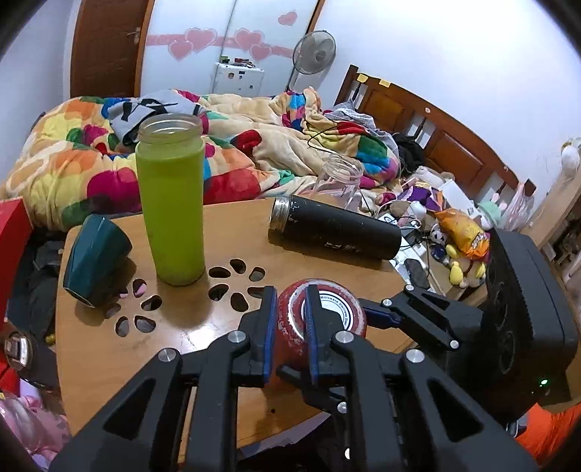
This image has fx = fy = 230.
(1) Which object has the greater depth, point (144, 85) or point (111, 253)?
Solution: point (144, 85)
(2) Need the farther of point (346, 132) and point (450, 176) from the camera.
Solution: point (450, 176)
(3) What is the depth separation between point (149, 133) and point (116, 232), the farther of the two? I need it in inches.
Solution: about 2.6 inches
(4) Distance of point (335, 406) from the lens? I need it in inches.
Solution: about 3.9 inches
